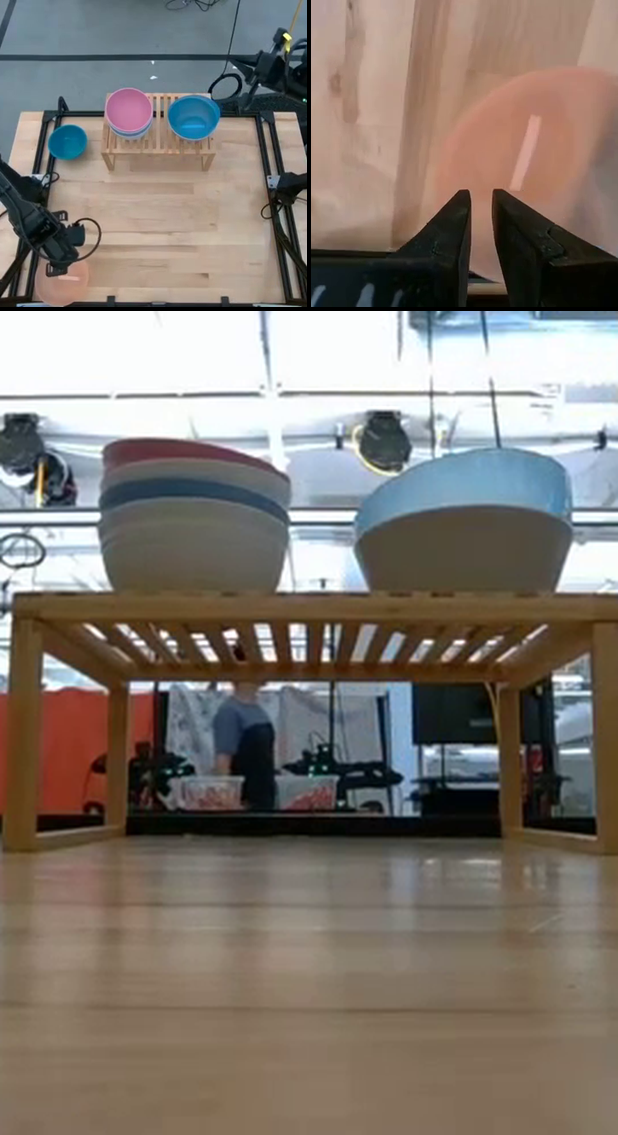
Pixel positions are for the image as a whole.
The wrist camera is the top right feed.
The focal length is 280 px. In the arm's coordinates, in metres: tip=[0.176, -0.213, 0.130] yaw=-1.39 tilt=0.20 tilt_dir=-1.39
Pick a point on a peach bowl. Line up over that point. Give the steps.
Peach bowl: at (556, 162)
Where the gripper would land: (437, 125)
Gap right in the image ≈ 0.113 m
Gap up in the image ≈ -0.041 m
Image right, in the arm's axes = (cos(yaw), sin(yaw)) = (cos(-1.39), sin(-1.39)) = (0.180, -0.984)
Image up, in the arm's axes = (-sin(yaw), cos(yaw)) = (0.984, 0.180)
Move = gap right * image right + gap up * image up = 0.113 * (0.180, -0.984) + (-0.041) * (0.984, 0.180) = (-0.020, -0.119) m
Target = tip + move = (0.176, -0.213) + (-0.020, -0.119) = (0.156, -0.332) m
Length of the move = sqrt((-0.020)^2 + (-0.119)^2) = 0.121 m
Lined up to begin with (within 0.02 m)? 0.121 >= 0.02, so no
